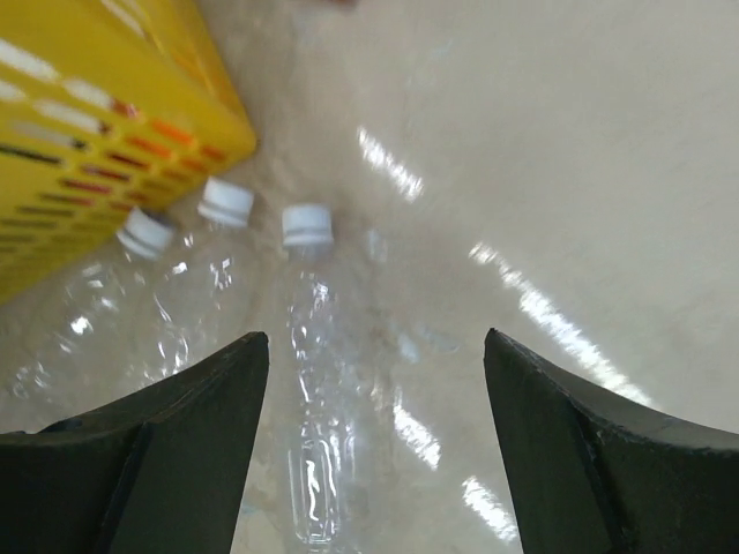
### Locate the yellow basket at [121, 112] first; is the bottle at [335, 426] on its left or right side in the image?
Right

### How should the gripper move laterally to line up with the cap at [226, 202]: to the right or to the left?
Left

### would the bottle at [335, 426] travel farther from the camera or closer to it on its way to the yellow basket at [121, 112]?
Closer

